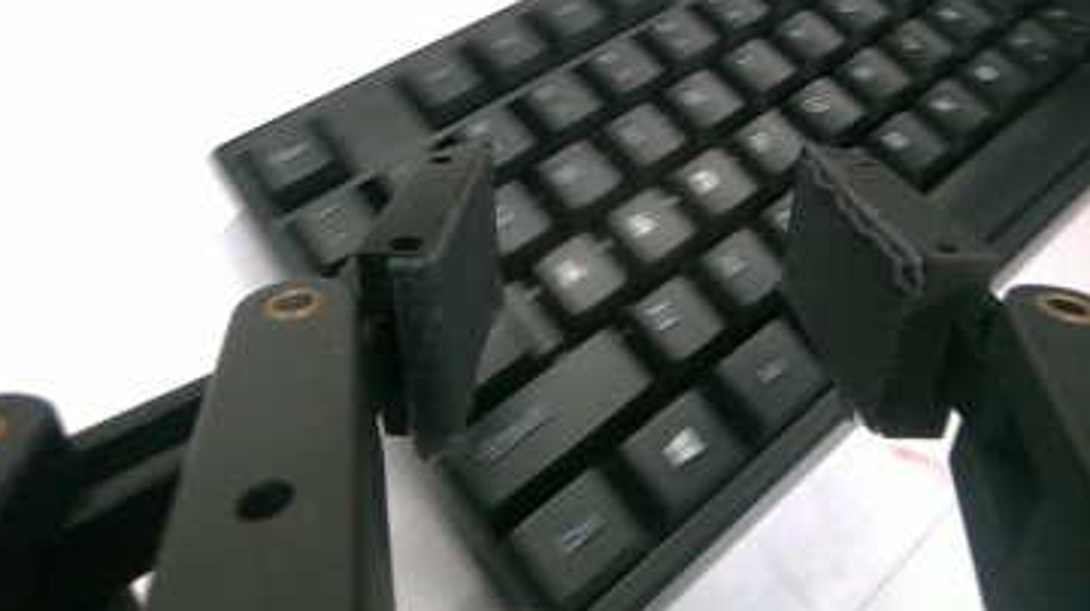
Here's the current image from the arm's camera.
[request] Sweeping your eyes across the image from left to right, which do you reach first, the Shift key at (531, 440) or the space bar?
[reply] the Shift key
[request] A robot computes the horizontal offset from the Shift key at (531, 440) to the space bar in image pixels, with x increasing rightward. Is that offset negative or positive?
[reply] positive
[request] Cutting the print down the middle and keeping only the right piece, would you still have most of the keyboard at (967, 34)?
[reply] yes
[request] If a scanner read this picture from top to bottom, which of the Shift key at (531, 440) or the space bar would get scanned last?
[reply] the Shift key
